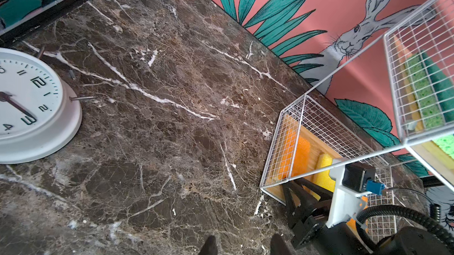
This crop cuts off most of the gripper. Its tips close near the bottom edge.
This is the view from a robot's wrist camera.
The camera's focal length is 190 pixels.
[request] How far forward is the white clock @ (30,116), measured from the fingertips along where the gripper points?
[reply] ~13.0cm.
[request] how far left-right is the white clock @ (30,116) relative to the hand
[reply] 22.4cm to the left.
